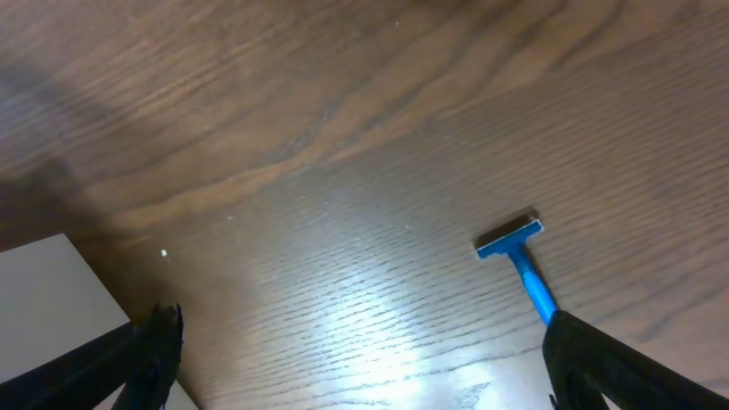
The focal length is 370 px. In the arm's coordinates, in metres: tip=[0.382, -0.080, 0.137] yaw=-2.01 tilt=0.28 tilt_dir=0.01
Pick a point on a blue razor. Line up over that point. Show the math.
Blue razor: pixel (505, 240)
Spot straight below the gripper: (390, 216)
Error right in the picture: about 0.071 m
Error up in the picture: about -0.012 m
Picture right, in the arm's axes = (cos(yaw), sin(yaw)) = (cos(-2.01), sin(-2.01)) = (-0.425, -0.905)
Picture up, in the arm's axes = (-sin(yaw), cos(yaw)) = (0.905, -0.425)
Move = error right * picture right + error up * picture up = 0.071 * (-0.425, -0.905) + (-0.012) * (0.905, -0.425) = (-0.041, -0.059) m
New position = tip + move = (0.382, -0.080) + (-0.041, -0.059) = (0.341, -0.139) m
Distance to move = sqrt((-0.041)^2 + (-0.059)^2) = 0.072 m
Lined up before the move (within 0.02 m)? 0.072 >= 0.02, so no
